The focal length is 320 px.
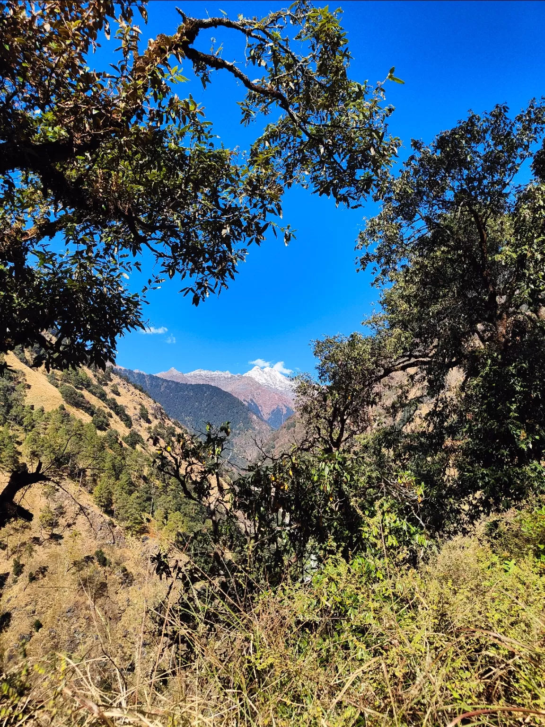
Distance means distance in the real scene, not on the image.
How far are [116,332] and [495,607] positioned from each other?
4.89 meters

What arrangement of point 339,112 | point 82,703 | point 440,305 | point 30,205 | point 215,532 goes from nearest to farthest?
point 82,703 < point 339,112 < point 30,205 < point 215,532 < point 440,305

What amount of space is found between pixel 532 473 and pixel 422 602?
20.2ft

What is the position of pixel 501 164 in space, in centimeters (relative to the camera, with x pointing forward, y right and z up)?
(843, 595, 515)

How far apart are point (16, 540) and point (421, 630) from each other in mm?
44934

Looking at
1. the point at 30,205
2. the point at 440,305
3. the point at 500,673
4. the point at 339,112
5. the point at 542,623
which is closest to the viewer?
the point at 500,673

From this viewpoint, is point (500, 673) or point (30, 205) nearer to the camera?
point (500, 673)

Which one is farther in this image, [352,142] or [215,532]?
[215,532]

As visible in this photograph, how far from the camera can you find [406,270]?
10.7m

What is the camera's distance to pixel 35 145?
105 inches

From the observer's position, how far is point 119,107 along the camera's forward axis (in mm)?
2561

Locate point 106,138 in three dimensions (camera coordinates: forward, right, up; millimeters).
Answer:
(2863, -1465, 1978)

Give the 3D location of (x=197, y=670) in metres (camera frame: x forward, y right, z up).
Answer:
(2.15, -0.50, -2.03)

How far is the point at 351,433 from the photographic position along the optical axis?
8.12m

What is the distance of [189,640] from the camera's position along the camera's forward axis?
8.45ft

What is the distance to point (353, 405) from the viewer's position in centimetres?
924

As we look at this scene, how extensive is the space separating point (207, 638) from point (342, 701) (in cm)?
162

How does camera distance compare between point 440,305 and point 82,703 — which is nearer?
point 82,703

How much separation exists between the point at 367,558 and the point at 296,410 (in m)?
7.29

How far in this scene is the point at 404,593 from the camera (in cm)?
267

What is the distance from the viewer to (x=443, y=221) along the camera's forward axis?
32.3ft

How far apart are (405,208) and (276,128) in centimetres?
746

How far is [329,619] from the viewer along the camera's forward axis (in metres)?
2.90
